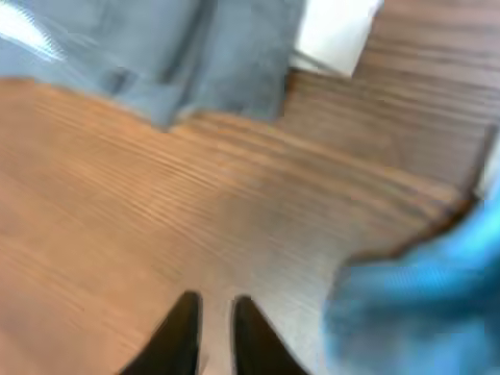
Advance the TCP 2.1 inches along its approach direction: would it remain short of the shirt at [448, 292]? Reply YES or NO.
NO

Sideways, where's the shirt at [448, 292] compared to the fingertips? Answer in a sentence.
To line the gripper up with the shirt at [448, 292], it needs to move 3.8 inches to the right.

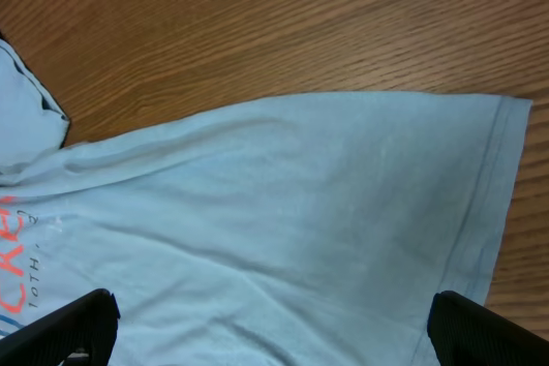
Advance the TCP 3.4 inches along its approach direction: would it remain short of the T-shirt at [254, 207]? Reply YES or NO.
YES

Sideways, where's the T-shirt at [254, 207] compared to the fingertips? Answer in a sentence.
To line the gripper up with the T-shirt at [254, 207], it needs to move 0.6 inches to the left.

